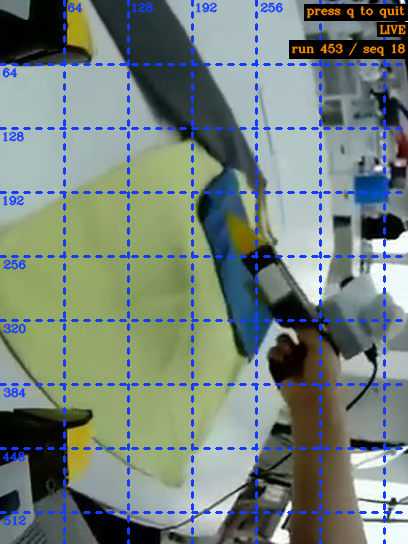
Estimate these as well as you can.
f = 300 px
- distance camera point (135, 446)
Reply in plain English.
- The camera is 274 mm from point (135, 446).
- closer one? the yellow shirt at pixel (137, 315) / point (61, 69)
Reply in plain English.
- Going with point (61, 69).
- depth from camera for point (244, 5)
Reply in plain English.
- 376 mm.
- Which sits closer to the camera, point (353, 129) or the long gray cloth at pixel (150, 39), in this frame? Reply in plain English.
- The long gray cloth at pixel (150, 39).
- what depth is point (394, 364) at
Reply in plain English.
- I'd say 3812 mm.
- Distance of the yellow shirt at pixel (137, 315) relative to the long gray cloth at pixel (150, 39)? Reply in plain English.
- The distance is about 270 mm.
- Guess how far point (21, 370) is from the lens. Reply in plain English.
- Estimated at 171 mm.
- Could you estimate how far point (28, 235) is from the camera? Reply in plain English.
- It's 170 mm away.
